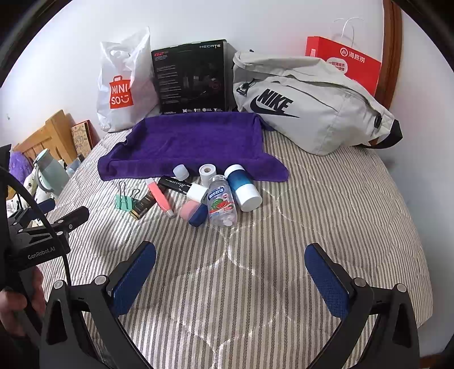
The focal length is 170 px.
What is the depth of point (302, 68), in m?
0.307
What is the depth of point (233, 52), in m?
0.387
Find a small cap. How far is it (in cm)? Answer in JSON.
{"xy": [180, 171], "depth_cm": 29.1}
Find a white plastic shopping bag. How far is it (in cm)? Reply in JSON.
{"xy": [126, 94], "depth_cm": 37.3}
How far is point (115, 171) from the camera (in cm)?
32.1
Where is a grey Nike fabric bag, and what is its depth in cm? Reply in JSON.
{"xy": [322, 109], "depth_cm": 28.0}
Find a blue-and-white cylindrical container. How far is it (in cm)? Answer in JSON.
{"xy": [248, 197], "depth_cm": 24.7}
